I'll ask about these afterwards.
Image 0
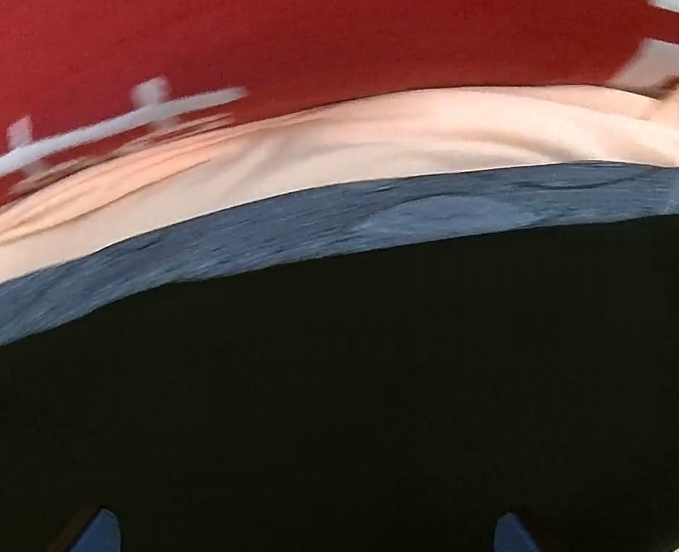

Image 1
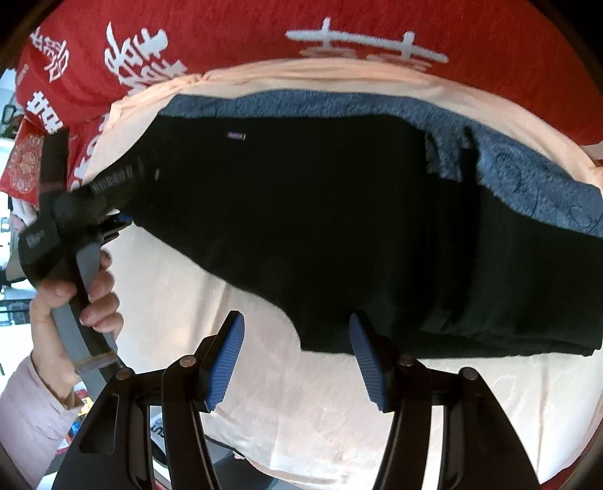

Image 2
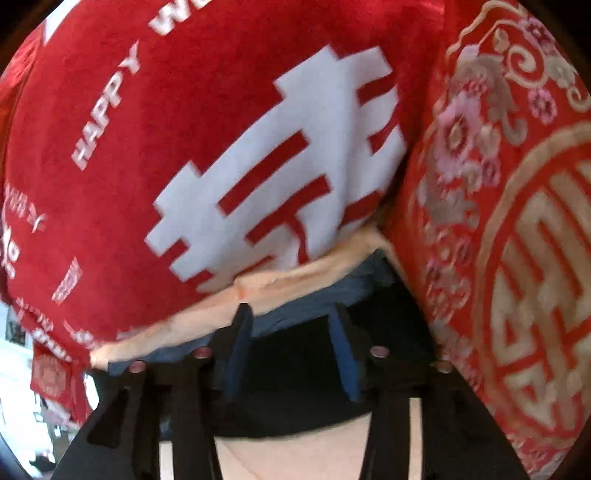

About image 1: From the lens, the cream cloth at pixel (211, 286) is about 0.208 m away.
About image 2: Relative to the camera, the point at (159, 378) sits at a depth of 0.062 m.
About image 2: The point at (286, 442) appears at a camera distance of 0.224 m.
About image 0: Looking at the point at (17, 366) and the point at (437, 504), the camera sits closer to the point at (437, 504).
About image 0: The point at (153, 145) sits 0.235 m from the camera.
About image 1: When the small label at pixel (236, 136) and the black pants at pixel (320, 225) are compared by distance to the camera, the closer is the black pants.
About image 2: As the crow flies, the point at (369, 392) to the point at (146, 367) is 0.081 m.
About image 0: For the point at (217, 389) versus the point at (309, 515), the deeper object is the point at (217, 389).
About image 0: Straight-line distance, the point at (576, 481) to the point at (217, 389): 0.152 m.
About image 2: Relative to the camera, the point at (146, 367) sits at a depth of 0.066 m.
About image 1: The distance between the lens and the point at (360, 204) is 0.153 m.
